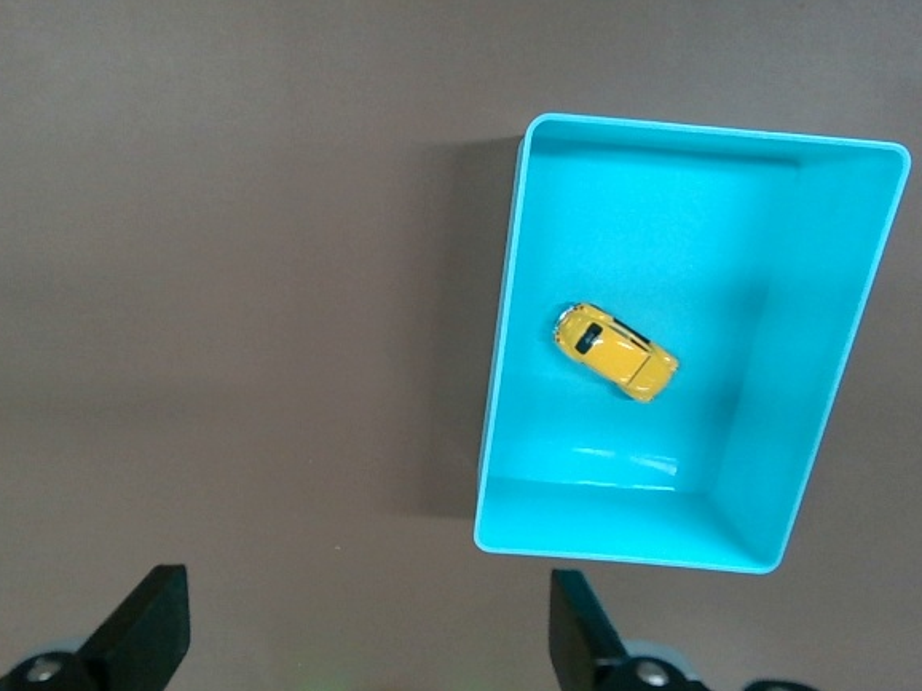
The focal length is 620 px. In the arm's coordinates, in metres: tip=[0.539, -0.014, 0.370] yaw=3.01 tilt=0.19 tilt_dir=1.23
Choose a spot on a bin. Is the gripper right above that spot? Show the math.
Bin: pixel (603, 517)
Where the gripper would land: (415, 299)
Offset right in the picture ≈ 0.157 m
Offset up in the picture ≈ -0.173 m
Picture right, in the arm's axes = (cos(yaw), sin(yaw)) = (cos(3.01), sin(3.01)) = (-0.991, 0.131)
Picture up, in the arm's axes = (-sin(yaw), cos(yaw)) = (-0.131, -0.991)
Move = offset right × picture right + offset up × picture up = 0.157 × (-0.991, 0.131) + (-0.173) × (-0.131, -0.991) = (-0.133, 0.192) m
Goal = tip + move = (0.539, -0.014) + (-0.133, 0.192) = (0.406, 0.178) m
Length of the move = √((-0.133)² + 0.192²) = 0.234 m
Lined up (within 0.02 m)? 0.234 ≥ 0.02, so no
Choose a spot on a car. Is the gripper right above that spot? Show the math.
Car: pixel (616, 350)
Where the gripper would land: (415, 299)
Offset right in the picture ≈ 0.160 m
Offset up in the picture ≈ -0.034 m
Picture right, in the arm's axes = (cos(yaw), sin(yaw)) = (cos(3.01), sin(3.01)) = (-0.991, 0.131)
Picture up, in the arm's axes = (-sin(yaw), cos(yaw)) = (-0.131, -0.991)
Move = offset right × picture right + offset up × picture up = 0.160 × (-0.991, 0.131) + (-0.034) × (-0.131, -0.991) = (-0.154, 0.055) m
Goal = tip + move = (0.539, -0.014) + (-0.154, 0.055) = (0.385, 0.041) m
Length of the move = √((-0.154)² + 0.055²) = 0.164 m
Lined up (within 0.02 m)? 0.164 ≥ 0.02, so no
